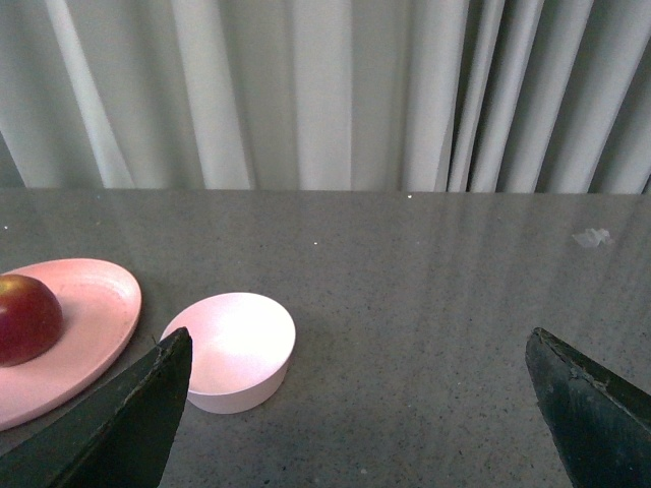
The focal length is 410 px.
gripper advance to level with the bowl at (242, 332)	24.3 centimeters
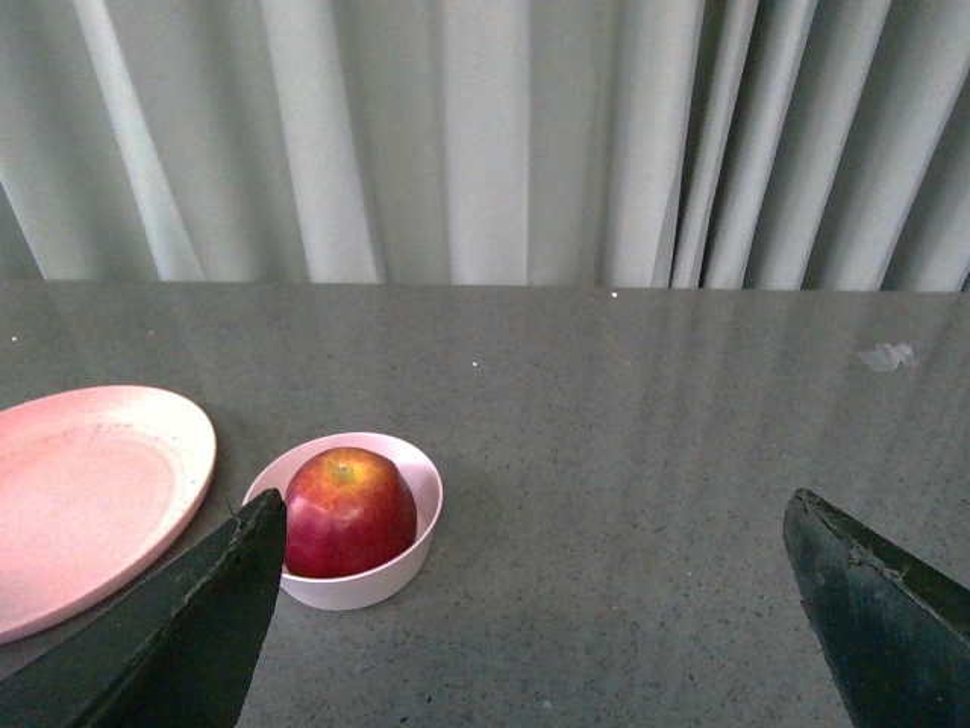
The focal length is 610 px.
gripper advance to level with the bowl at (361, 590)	14.7 centimeters
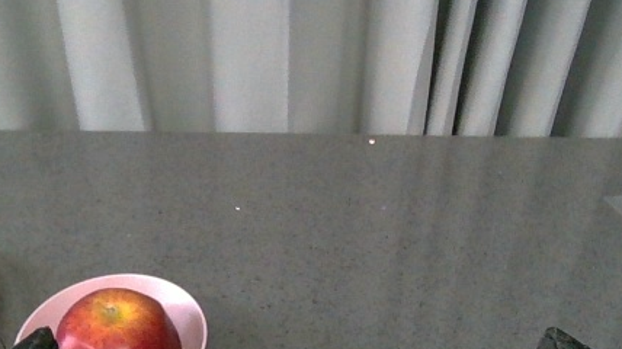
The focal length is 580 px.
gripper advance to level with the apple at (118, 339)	17.1 centimeters
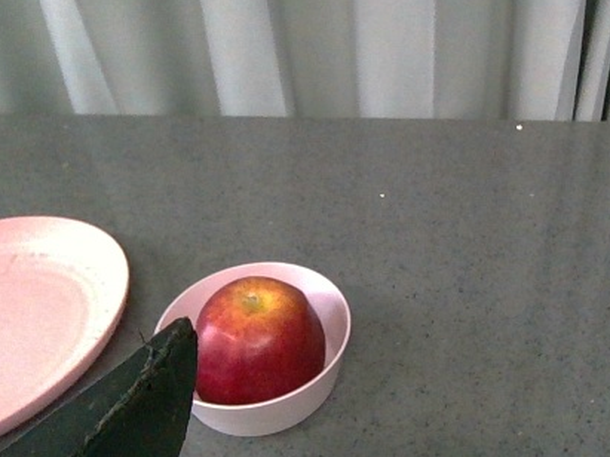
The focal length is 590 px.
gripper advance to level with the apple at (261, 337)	16.8 centimeters
